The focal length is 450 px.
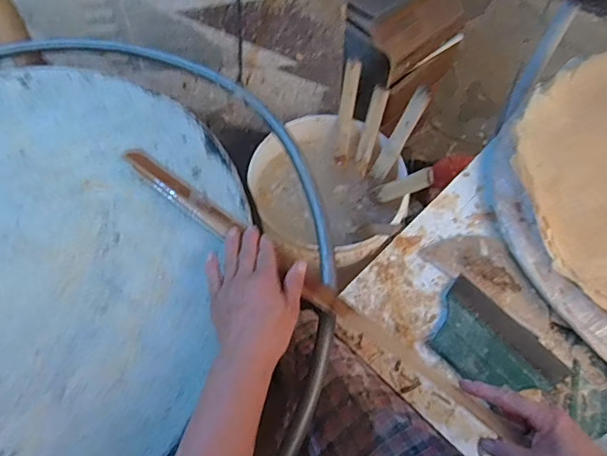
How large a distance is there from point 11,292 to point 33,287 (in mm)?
25

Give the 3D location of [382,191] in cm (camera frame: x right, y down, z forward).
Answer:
(14.4, -6.6, 81.3)

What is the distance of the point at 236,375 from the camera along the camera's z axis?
1.310ft

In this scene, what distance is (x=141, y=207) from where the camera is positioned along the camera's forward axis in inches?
22.08

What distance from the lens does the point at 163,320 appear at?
0.500 m

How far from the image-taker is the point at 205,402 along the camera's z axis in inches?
14.82

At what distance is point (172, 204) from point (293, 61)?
505 mm

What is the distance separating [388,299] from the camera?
0.708 m

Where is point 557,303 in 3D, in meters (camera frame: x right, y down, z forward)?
(0.384, 0.114, 0.672)

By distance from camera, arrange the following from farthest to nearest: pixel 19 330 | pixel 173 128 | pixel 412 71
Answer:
pixel 412 71, pixel 173 128, pixel 19 330

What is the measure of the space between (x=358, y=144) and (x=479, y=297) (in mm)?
355

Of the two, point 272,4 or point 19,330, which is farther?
point 272,4

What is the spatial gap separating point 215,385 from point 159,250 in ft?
0.679

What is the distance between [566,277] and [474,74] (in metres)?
1.325

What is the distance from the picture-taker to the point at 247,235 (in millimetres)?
522

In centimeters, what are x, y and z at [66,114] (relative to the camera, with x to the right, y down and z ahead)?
(-32.7, -15.7, 63.9)

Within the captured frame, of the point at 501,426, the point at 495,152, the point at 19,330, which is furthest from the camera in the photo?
the point at 495,152

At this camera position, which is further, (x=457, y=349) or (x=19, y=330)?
(x=457, y=349)

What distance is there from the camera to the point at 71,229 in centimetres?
55.0

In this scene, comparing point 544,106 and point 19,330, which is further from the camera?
point 544,106

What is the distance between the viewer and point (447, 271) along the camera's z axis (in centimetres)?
72.1

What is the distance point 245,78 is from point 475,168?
0.503 m

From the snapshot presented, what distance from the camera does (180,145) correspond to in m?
0.608
